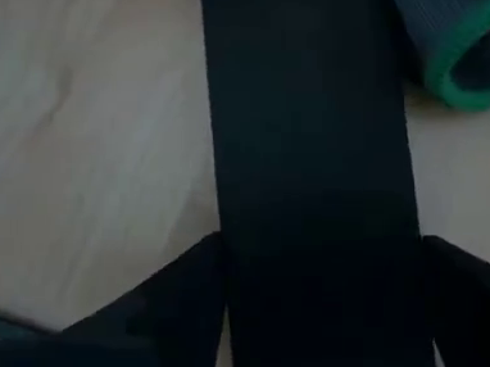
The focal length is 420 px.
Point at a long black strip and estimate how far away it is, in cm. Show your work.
Location: (313, 170)
Edge pixels: (218, 187), (410, 169)
Apparent size = sqrt((410 - 218)**2 + (187 - 169)**2) = 193 px
Real size ~ 5.0 cm
Depth = focal length * real size / apparent size = 420 * 5.0 / 193 = 10.9 cm
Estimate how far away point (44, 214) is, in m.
0.117
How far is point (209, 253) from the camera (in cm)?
9.1
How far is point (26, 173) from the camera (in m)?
0.118
